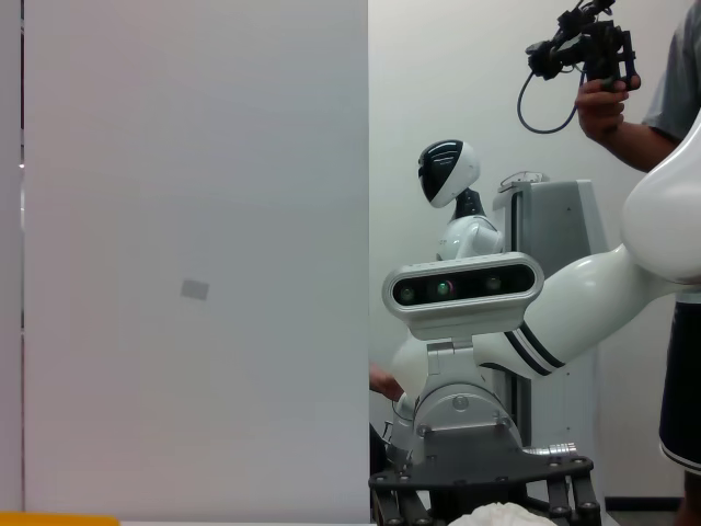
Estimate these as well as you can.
**Question:** Tell me: the spot at 378,201 or the spot at 87,183, which is nearer the camera?
**Answer:** the spot at 87,183

**Question:** Tell me: the spot at 145,403 or the spot at 448,123, which is nearer the camera?
**Answer:** the spot at 145,403

**Question:** Tell me: the spot at 238,182 or the spot at 383,449, which is nearer the camera?
**Answer:** the spot at 238,182

**Question:** Give me the range from the camera to the spot at 93,361. Answer in cm.
**Answer:** 76.5 centimeters

